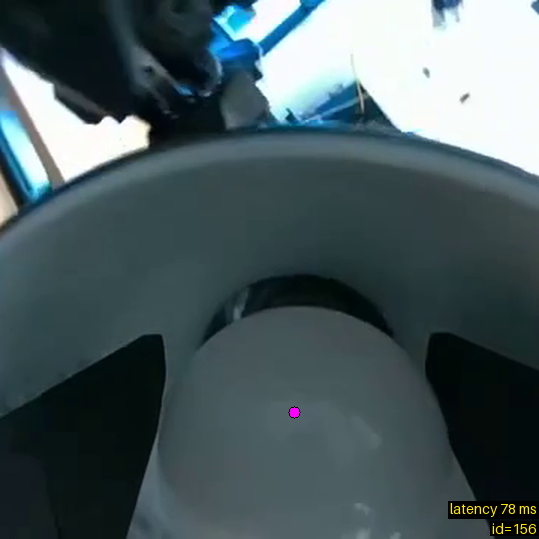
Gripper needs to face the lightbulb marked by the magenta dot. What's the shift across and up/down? 3 mm to the left and 2 mm down should do it.
